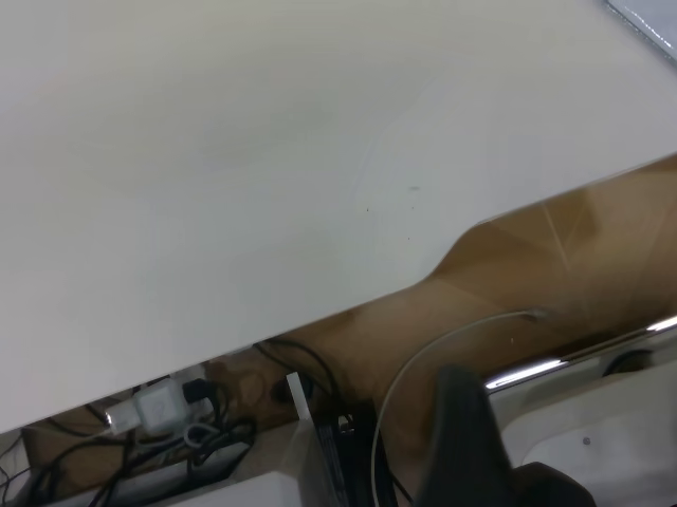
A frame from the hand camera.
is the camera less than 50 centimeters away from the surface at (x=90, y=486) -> no
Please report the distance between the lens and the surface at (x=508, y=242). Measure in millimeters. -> 1232 millimeters from the camera.
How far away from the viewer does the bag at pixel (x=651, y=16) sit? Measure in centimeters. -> Looks like 43.7 centimeters.
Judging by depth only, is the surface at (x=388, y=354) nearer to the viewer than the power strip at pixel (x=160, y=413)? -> no
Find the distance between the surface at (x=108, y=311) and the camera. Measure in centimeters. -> Roughly 42.7 centimeters.
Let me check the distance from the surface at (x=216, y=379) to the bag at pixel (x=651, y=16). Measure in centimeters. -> Roughly 85.4 centimeters.
